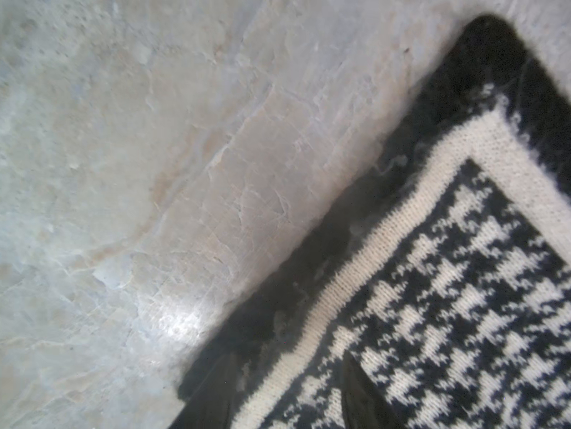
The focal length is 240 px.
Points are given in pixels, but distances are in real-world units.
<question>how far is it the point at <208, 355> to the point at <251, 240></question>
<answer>2.2 inches.</answer>
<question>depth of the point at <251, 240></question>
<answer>4.3 inches.</answer>
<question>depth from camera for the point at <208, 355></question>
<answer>4.5 inches.</answer>
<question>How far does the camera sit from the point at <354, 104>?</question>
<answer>4.2 inches.</answer>
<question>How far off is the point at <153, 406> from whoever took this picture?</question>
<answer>4.5 inches.</answer>
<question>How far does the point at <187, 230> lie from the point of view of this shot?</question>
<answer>4.2 inches.</answer>
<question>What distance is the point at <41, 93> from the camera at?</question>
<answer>3.9 inches.</answer>
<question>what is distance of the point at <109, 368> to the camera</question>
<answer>4.4 inches.</answer>
